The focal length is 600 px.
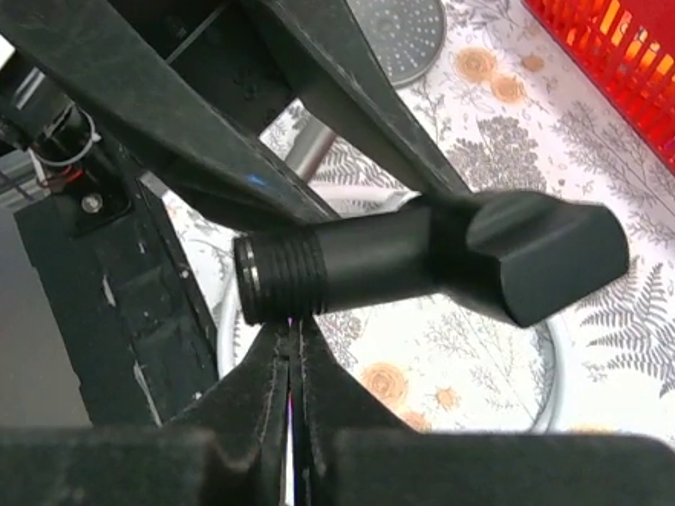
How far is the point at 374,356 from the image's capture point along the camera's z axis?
520 millimetres

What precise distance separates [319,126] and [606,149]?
268 mm

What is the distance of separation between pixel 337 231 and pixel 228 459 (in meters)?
0.089

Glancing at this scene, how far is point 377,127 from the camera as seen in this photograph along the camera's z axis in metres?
0.156

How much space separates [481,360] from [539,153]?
7.95 inches

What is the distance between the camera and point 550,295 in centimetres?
10.0

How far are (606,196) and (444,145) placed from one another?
0.152 m

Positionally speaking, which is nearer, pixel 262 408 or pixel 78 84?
pixel 262 408

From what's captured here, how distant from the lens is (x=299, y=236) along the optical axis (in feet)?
0.418

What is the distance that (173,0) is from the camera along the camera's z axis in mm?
155

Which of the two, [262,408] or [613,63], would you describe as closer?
[262,408]

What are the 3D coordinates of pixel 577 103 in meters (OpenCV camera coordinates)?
(0.228, -0.143, 0.585)

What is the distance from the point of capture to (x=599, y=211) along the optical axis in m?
0.099

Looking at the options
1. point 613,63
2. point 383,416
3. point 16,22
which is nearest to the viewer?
point 383,416

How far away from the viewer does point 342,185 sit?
1.856ft

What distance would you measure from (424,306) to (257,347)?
16.84 inches

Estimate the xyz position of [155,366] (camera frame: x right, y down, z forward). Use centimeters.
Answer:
(-16.1, 10.0, 52.3)

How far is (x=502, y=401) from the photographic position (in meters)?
0.506

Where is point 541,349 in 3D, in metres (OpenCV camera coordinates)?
(0.171, 0.081, 0.518)

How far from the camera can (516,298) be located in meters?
0.099

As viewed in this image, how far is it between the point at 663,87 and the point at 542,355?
239mm

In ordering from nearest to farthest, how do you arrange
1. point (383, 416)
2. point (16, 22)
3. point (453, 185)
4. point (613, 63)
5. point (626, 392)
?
point (383, 416)
point (16, 22)
point (453, 185)
point (626, 392)
point (613, 63)
